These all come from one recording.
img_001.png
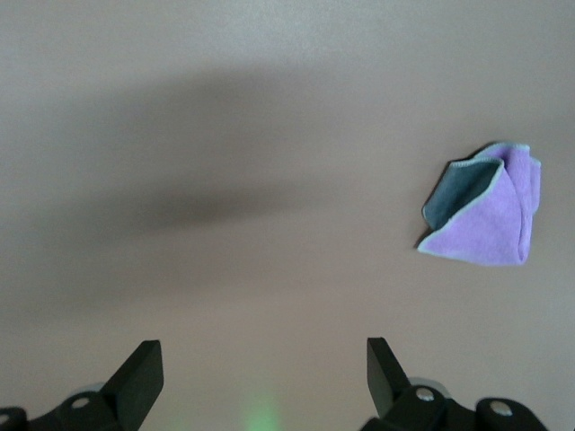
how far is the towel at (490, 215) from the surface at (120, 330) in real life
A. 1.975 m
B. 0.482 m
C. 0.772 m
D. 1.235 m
B
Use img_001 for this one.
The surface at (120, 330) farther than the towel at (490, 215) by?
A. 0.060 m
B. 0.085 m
B
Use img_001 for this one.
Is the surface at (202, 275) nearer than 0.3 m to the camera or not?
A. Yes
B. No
B
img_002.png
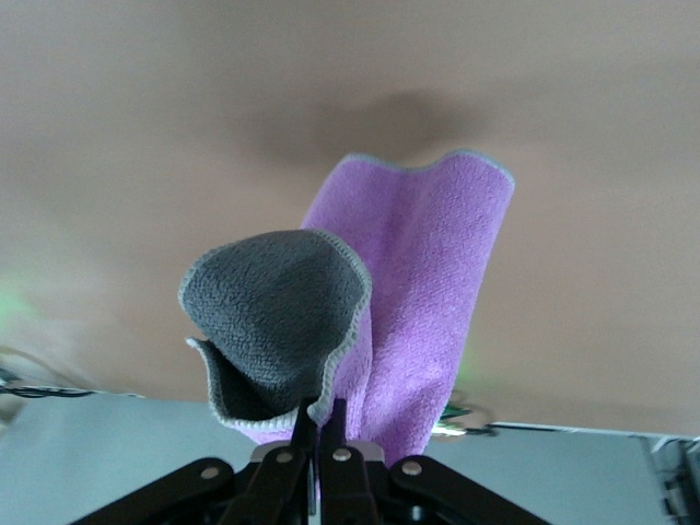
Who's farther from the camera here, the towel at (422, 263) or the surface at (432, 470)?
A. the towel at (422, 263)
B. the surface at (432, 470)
A
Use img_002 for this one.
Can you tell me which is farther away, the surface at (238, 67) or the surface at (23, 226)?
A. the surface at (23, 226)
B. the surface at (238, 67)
A
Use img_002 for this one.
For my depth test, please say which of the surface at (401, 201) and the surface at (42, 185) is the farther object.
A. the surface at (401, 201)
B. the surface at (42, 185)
B
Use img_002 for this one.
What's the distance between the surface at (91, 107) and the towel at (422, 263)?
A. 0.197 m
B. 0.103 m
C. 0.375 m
C
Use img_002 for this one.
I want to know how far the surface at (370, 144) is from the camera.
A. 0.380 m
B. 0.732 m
A
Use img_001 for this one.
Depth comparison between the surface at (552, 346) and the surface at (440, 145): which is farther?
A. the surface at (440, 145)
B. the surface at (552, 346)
B
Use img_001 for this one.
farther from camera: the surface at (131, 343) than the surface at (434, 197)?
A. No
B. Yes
B
